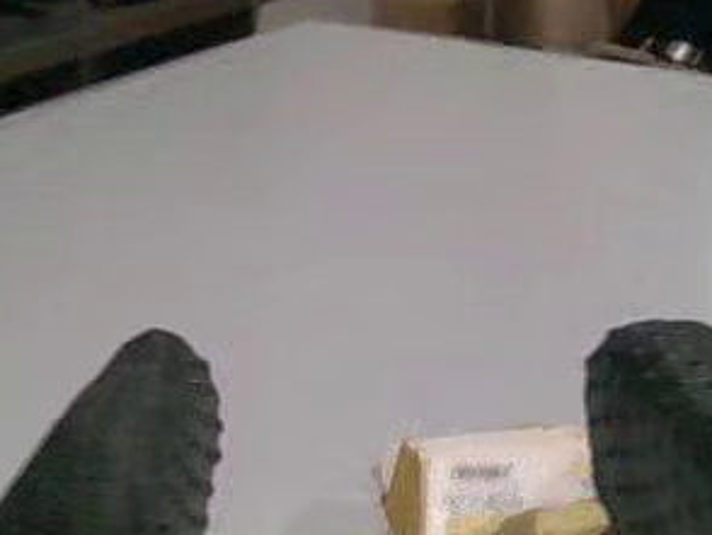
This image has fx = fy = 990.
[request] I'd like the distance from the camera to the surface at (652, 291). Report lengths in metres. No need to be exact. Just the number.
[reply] 0.45
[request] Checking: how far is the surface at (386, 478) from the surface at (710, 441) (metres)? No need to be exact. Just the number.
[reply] 0.25
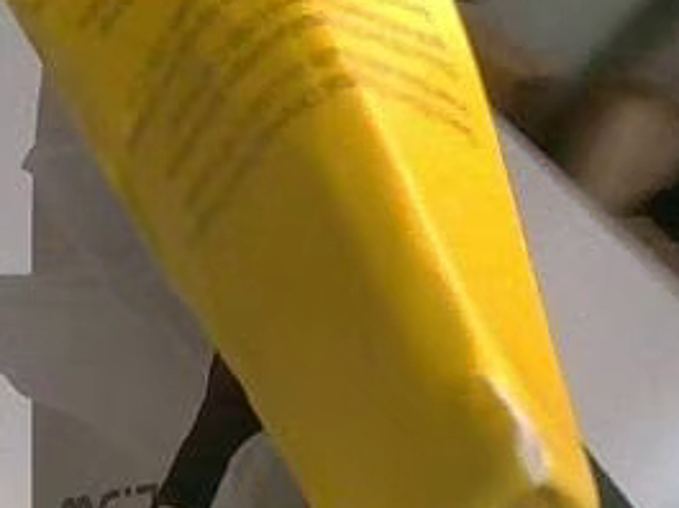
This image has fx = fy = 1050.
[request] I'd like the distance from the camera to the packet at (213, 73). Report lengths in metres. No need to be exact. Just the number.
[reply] 0.07
